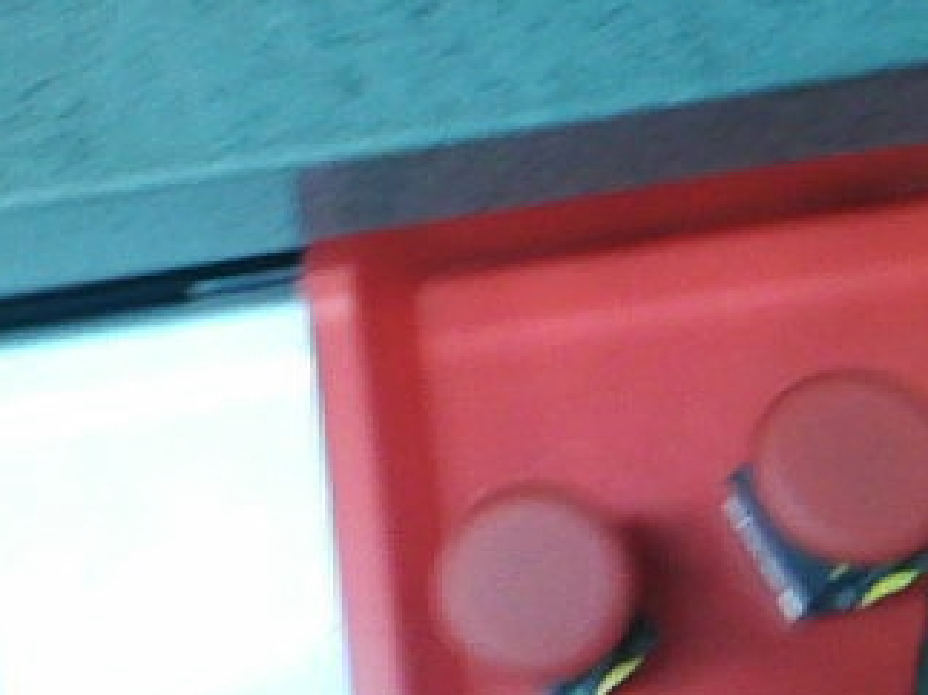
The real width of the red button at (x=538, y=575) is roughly 3.7 cm.
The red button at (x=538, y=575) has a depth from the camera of 26.4 cm.
